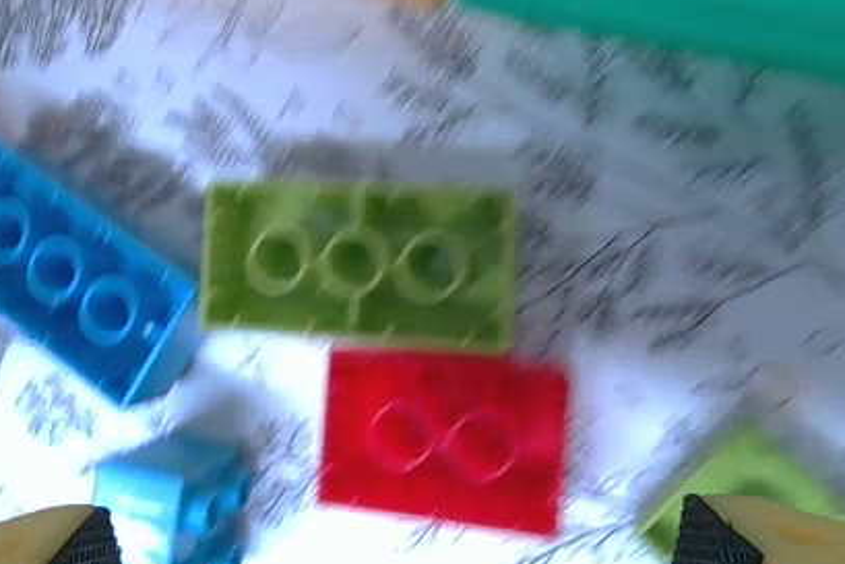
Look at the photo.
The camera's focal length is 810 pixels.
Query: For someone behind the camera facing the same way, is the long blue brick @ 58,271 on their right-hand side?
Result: no
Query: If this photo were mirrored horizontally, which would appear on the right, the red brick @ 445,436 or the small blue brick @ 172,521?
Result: the small blue brick
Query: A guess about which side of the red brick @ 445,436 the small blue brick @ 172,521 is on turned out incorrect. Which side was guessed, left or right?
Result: right
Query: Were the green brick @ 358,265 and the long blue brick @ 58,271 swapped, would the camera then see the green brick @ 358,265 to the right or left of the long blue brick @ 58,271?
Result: left
